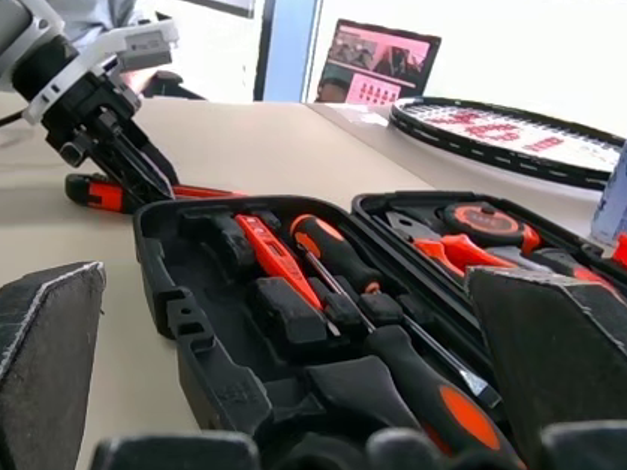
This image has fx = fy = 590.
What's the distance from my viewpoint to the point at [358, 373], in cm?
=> 24.5 cm
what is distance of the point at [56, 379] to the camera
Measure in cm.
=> 7.2 cm
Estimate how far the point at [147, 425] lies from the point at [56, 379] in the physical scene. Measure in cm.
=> 15.9 cm
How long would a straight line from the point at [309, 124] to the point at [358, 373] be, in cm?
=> 49.5 cm
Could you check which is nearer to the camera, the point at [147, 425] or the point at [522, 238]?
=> The point at [147, 425]
